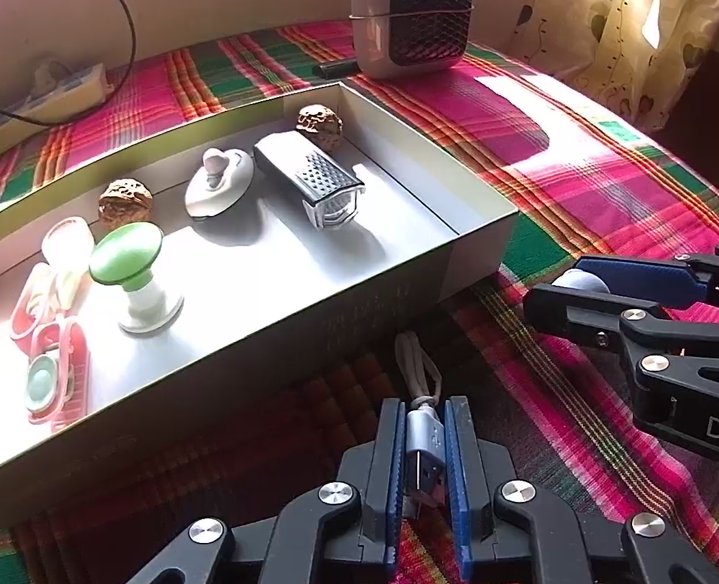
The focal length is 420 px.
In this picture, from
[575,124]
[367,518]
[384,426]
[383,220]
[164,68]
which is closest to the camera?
[367,518]

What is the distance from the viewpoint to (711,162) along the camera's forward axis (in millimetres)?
672

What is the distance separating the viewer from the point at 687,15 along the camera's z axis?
470 mm

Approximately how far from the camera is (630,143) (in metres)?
0.293

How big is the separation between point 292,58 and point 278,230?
0.906 ft

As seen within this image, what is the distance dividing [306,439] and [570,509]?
8.9 centimetres

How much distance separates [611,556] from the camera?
54 millimetres

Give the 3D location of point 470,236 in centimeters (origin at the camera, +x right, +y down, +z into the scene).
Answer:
(4.0, -2.0, 14.7)

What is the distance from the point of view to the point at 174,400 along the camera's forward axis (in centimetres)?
11.2

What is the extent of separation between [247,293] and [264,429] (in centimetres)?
6.0

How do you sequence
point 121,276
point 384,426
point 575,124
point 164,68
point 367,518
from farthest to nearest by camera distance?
point 164,68 > point 575,124 > point 121,276 > point 384,426 > point 367,518

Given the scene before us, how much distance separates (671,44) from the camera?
1.664ft

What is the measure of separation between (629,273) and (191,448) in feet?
0.574

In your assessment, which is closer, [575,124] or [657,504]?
[657,504]

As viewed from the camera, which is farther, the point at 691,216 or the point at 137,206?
the point at 691,216

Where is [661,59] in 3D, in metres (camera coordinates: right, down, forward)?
(0.535, -0.444, 0.540)

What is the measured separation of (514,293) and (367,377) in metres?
0.076

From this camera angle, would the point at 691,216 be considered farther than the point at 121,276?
Yes

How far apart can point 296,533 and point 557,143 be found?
0.300 metres

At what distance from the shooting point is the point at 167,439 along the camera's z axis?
0.398 feet

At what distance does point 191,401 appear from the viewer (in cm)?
11.6

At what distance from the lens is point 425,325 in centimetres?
16.3

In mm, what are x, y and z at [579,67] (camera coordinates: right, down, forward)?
(370, -403, 590)
